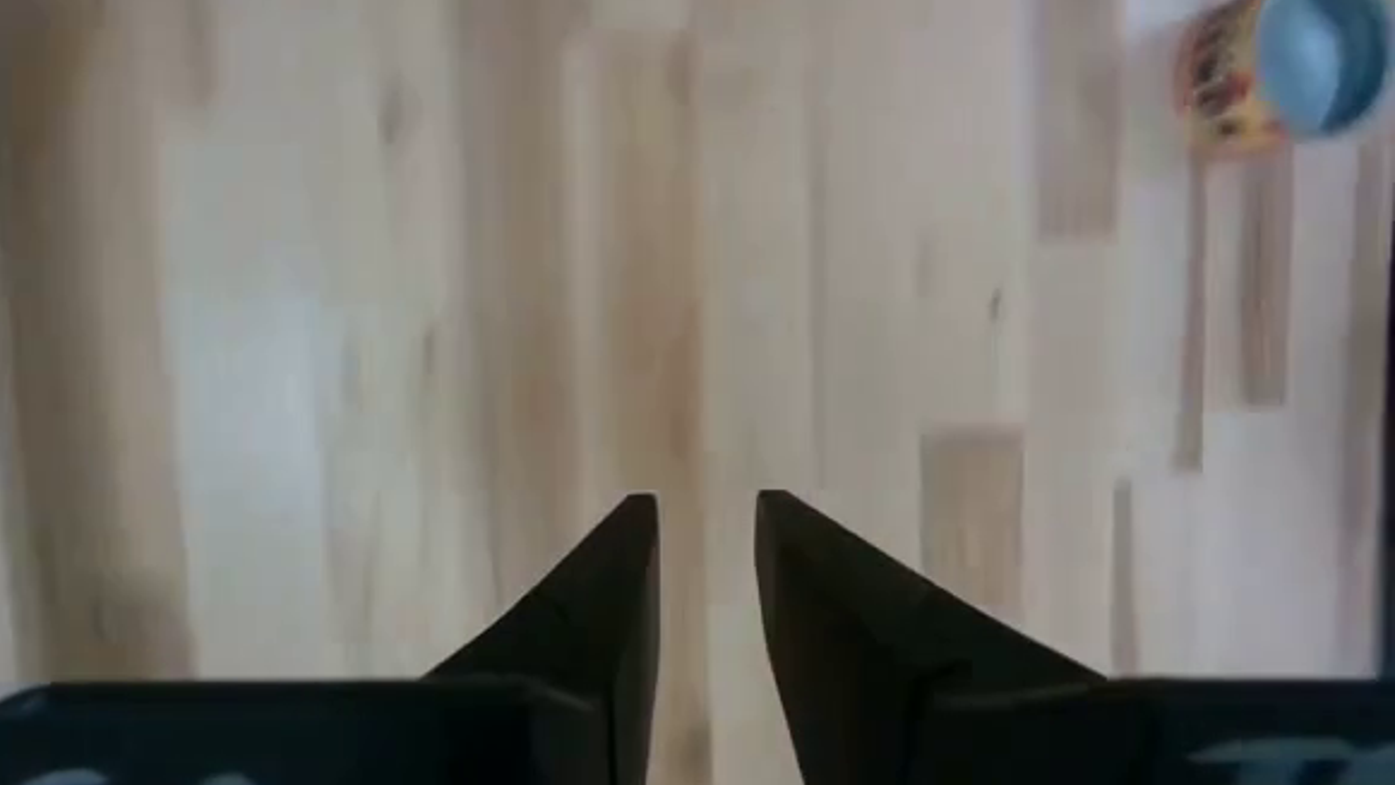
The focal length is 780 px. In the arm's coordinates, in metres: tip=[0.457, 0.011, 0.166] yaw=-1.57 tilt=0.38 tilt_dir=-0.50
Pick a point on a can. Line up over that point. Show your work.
Can: at (1285, 49)
Going straight down, the gripper lands at: (575, 437)
Error right in the image ≈ 0.263 m
Error up in the image ≈ 0.143 m
Image right, in the arm's axes = (cos(yaw), sin(yaw)) = (cos(-1.57), sin(-1.57)) = (0.001, -1.000)
Image up, in the arm's axes = (-sin(yaw), cos(yaw)) = (1.000, 0.001)
Move = error right × image right + error up × image up = 0.263 × (0.001, -1.000) + 0.143 × (1.000, 0.001) = (0.143, -0.263) m
New position = tip + move = (0.457, 0.011) + (0.143, -0.263) = (0.600, -0.252) m
Distance to move = √(0.143² + (-0.263)²) = 0.299 m
Lined up before moving (within 0.02 m)? 0.299 ≥ 0.02, so no
